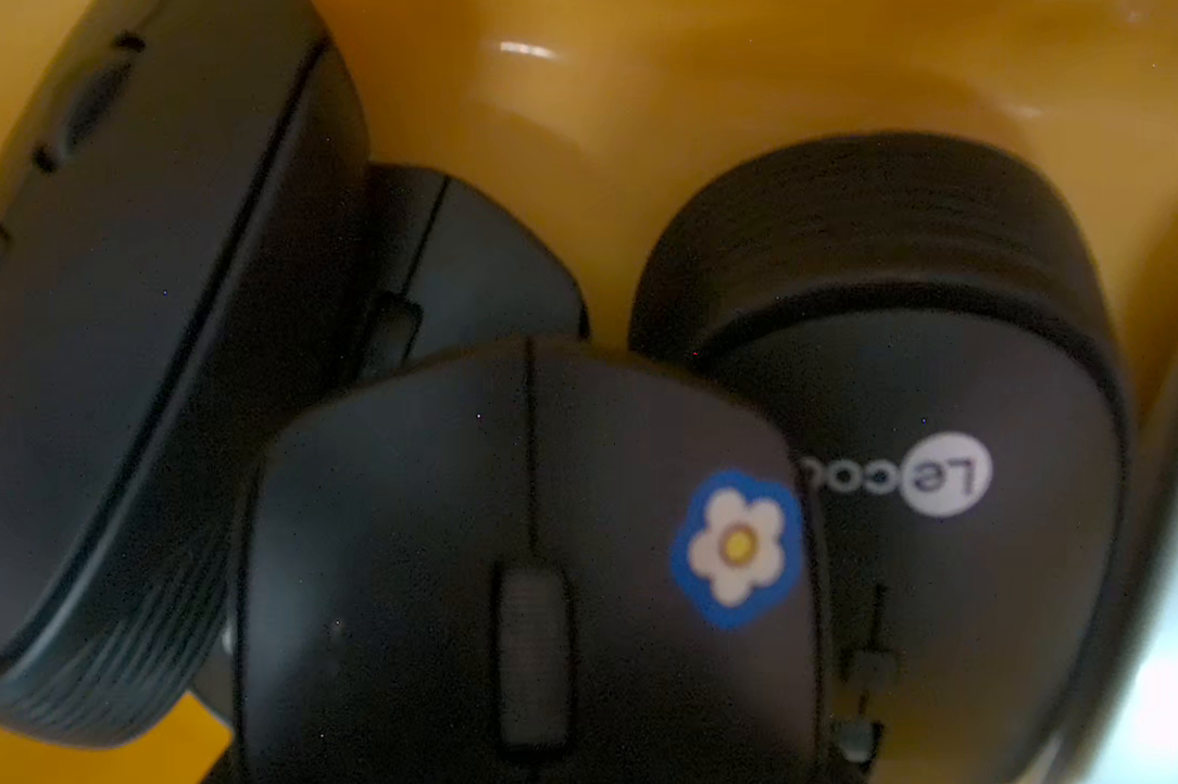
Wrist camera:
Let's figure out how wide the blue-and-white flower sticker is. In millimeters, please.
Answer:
13 millimeters
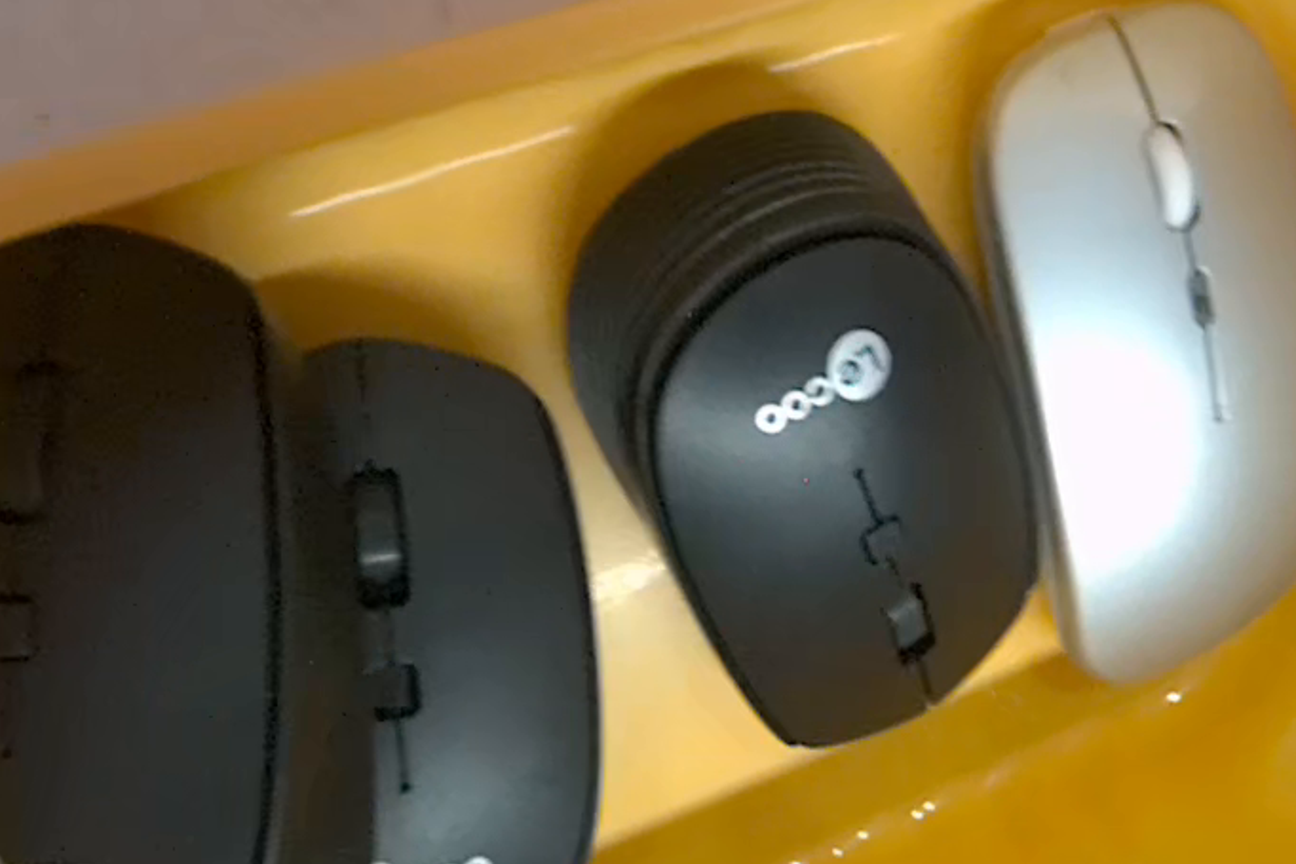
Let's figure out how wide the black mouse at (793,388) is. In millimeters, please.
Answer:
55 millimeters
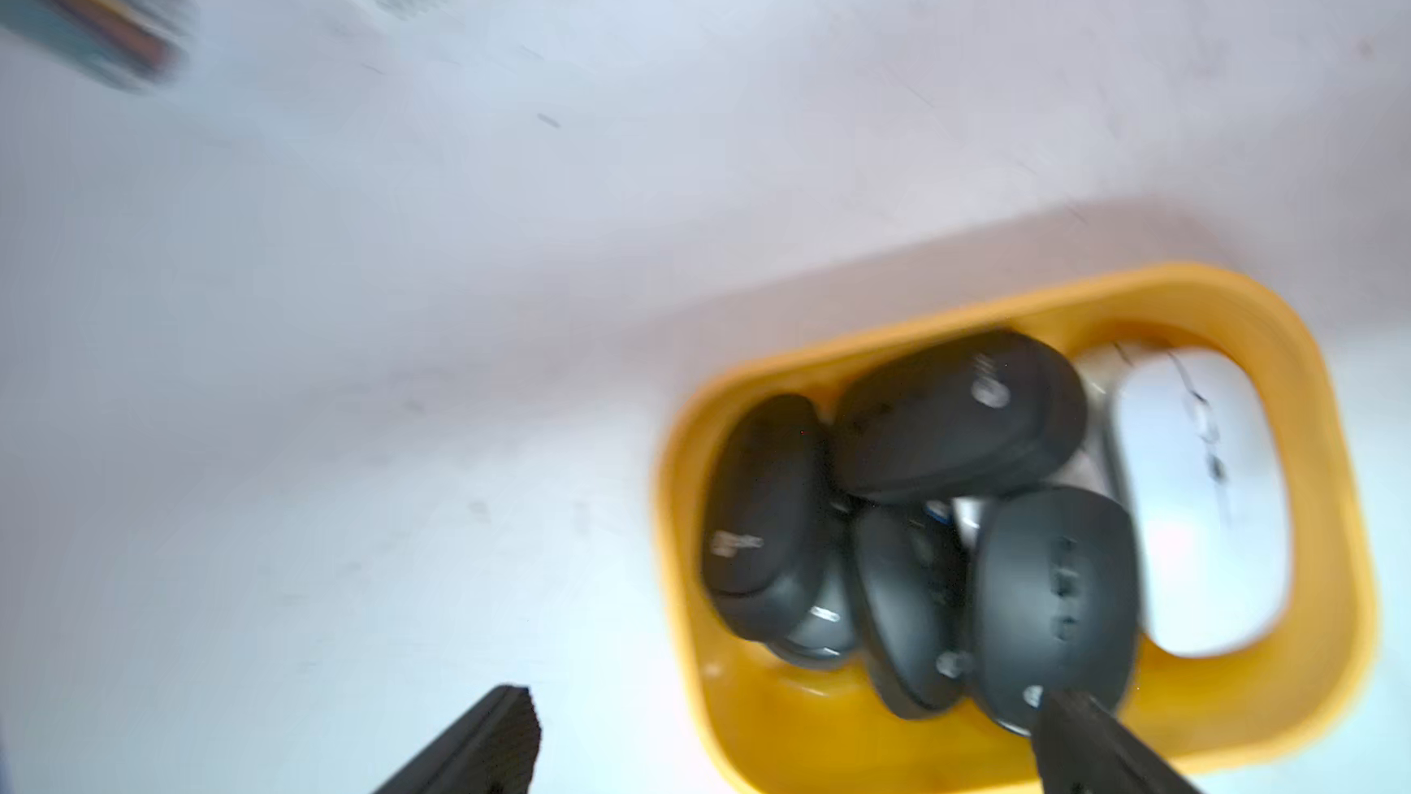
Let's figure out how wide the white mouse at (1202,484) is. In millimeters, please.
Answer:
56 millimeters
